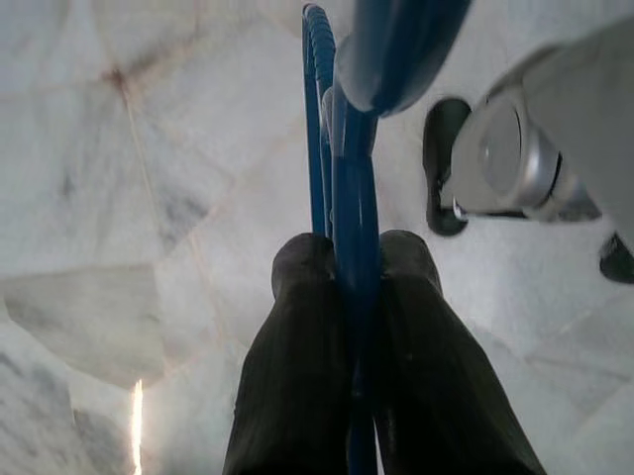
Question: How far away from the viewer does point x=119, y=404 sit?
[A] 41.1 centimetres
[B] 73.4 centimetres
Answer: [B]

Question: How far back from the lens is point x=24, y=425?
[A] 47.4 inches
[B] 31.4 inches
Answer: [B]

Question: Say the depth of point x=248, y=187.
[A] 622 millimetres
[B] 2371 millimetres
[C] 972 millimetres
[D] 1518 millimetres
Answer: [A]

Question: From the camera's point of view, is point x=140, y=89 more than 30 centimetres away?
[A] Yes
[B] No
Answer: [A]

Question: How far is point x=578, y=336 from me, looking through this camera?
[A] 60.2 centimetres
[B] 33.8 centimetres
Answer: [A]

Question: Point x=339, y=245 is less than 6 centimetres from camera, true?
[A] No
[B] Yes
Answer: [A]

